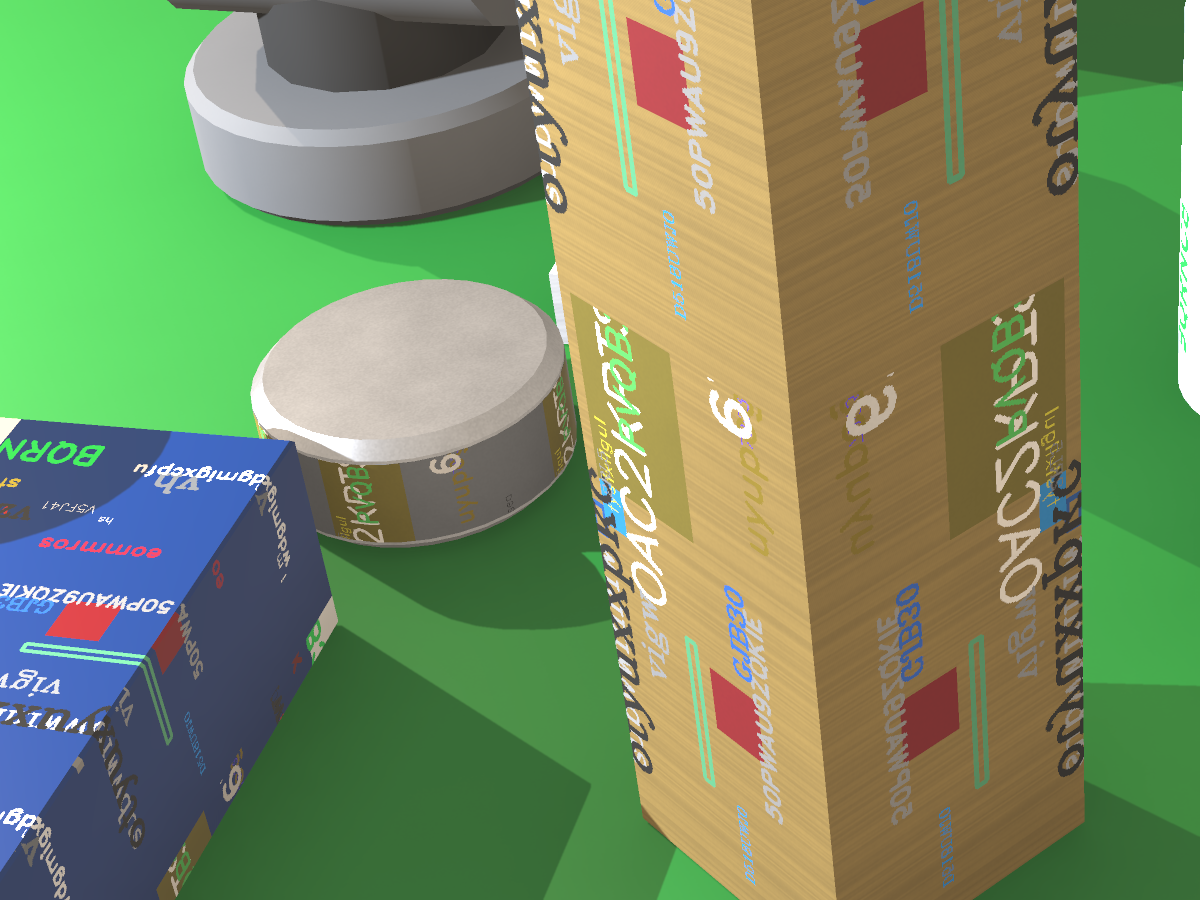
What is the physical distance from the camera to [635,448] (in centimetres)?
45.9

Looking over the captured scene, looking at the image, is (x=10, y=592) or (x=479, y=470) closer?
(x=10, y=592)

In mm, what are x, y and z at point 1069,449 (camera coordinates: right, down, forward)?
(90, 0, 458)

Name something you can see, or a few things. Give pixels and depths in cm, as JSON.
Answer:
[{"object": "can", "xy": [420, 410], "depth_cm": 61.8}]

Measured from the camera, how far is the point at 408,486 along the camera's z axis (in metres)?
0.613

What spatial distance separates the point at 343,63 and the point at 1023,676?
0.373 m

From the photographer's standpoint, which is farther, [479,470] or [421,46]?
[421,46]

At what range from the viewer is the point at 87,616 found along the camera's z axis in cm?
52.7

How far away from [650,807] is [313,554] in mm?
114

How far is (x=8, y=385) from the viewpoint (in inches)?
28.34

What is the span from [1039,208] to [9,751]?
236mm

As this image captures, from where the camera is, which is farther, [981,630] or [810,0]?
[981,630]

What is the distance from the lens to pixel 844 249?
0.397 meters

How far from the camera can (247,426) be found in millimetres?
686

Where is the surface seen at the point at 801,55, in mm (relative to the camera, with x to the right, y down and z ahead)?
(31, -61, 373)

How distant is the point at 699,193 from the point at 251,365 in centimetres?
33.6

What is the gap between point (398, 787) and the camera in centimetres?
55.5

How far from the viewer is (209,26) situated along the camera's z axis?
913mm
